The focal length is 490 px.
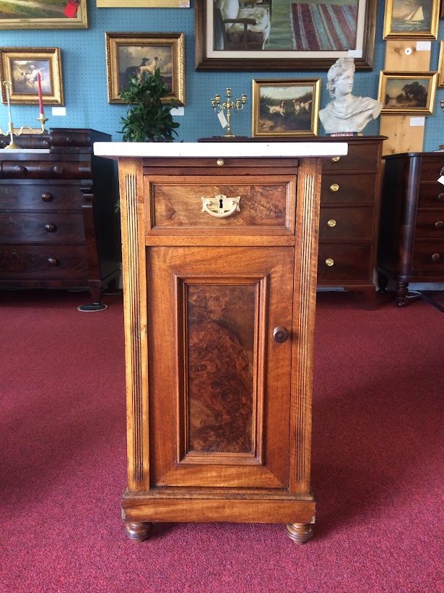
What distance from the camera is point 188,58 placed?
3.84 m

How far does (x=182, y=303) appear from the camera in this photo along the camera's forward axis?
125 cm

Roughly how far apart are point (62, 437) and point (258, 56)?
318 cm

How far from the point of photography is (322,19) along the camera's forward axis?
3754 mm

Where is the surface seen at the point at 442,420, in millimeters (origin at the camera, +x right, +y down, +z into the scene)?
(910, 510, 2018)

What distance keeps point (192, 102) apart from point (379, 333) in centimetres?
230

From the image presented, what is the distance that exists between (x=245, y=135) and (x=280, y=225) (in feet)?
9.75

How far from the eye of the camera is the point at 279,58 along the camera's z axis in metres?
3.78

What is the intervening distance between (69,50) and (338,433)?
3535 mm

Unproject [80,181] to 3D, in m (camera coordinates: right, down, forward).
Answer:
(-1.00, -0.81, 3.46)

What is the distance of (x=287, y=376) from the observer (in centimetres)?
128

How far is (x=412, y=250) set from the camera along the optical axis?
3570mm

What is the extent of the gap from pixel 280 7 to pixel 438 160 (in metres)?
1.67

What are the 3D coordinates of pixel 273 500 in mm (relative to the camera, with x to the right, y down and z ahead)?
(138, 549, 1323)

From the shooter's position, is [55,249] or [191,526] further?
[55,249]

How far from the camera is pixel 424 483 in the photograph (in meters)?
1.60

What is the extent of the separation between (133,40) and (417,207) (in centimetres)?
250

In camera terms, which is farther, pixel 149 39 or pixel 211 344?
pixel 149 39

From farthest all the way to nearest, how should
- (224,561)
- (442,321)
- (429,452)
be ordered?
1. (442,321)
2. (429,452)
3. (224,561)

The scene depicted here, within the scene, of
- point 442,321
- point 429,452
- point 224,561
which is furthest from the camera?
point 442,321

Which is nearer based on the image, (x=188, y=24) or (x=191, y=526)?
(x=191, y=526)

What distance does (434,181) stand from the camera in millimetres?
3467

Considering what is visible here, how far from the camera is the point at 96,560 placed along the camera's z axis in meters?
1.27
